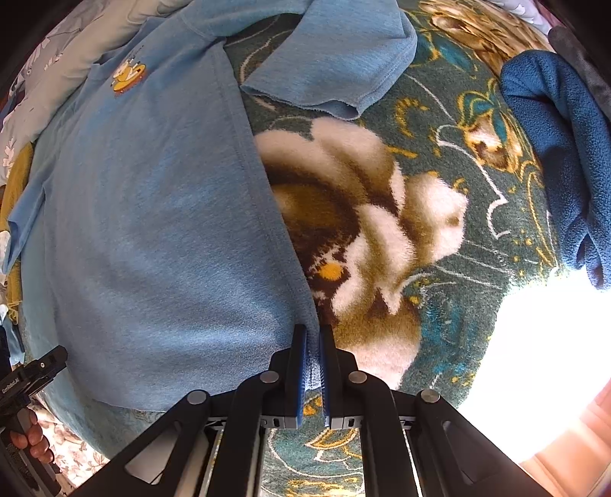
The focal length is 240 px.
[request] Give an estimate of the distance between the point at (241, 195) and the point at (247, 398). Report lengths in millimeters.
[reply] approx. 122 millimeters
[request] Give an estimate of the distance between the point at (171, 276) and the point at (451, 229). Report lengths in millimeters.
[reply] approx. 189 millimeters
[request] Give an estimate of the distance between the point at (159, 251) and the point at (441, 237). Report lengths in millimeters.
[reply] approx. 192 millimeters
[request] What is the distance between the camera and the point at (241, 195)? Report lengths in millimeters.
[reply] approx. 146 millimeters
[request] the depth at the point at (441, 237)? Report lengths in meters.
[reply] approx. 0.122 meters
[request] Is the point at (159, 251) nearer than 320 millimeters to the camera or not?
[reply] yes
